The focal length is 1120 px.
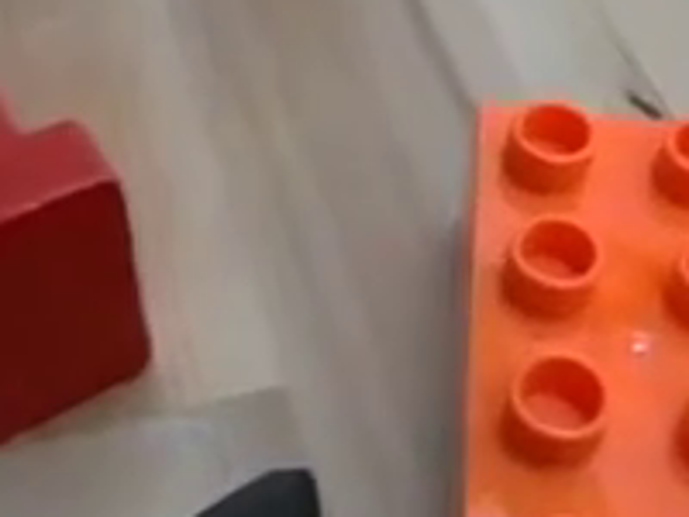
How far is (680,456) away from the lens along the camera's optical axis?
0.093 metres

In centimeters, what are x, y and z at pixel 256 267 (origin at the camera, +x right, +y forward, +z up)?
(-1.0, 13.1, -0.1)

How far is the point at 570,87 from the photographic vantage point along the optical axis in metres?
0.153

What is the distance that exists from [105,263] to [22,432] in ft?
0.072

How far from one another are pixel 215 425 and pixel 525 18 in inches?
3.09

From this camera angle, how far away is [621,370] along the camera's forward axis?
99 mm

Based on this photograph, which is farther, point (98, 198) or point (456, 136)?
point (456, 136)

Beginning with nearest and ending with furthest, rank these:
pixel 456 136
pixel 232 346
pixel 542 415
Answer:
pixel 542 415 < pixel 232 346 < pixel 456 136

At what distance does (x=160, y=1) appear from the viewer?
0.523 ft

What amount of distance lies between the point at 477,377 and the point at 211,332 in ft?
0.125

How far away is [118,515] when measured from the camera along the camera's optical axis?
0.111 meters

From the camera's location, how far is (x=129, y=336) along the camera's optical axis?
4.53 inches

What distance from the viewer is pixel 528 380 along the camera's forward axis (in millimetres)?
94

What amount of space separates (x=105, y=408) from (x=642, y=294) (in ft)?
0.185

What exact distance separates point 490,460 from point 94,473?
0.043 meters

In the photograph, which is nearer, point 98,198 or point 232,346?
point 98,198

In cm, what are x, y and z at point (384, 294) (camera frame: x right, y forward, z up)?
(0.5, 13.0, -0.4)

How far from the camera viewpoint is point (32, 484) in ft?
0.370

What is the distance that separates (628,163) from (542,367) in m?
0.031

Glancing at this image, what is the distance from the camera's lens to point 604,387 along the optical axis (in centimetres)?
9.3

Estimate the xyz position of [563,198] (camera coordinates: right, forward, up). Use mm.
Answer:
(22, 111, 6)

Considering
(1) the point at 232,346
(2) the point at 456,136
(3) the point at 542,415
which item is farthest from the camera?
(2) the point at 456,136
